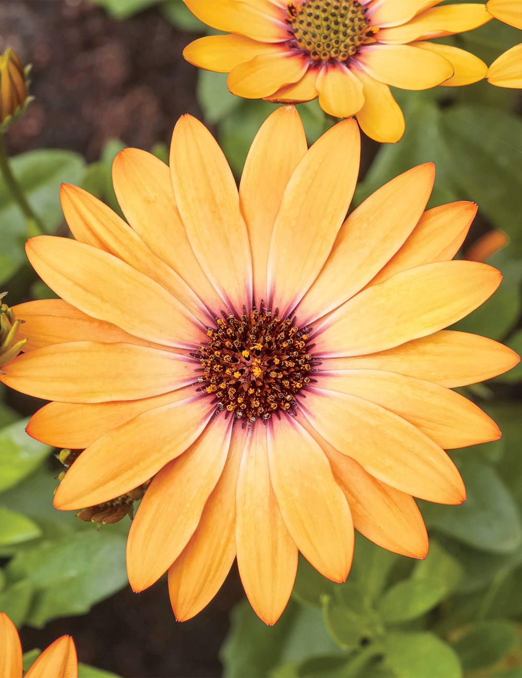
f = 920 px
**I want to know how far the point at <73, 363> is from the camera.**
11.1cm

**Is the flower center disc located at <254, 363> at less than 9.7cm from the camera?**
No

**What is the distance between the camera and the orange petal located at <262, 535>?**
11.1cm

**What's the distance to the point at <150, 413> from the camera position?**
11.5cm

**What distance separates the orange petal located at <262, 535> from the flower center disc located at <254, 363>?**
2.5cm

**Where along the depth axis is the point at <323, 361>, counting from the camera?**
12.3cm

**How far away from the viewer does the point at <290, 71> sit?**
12.1cm

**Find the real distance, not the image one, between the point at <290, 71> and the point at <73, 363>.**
4.7cm

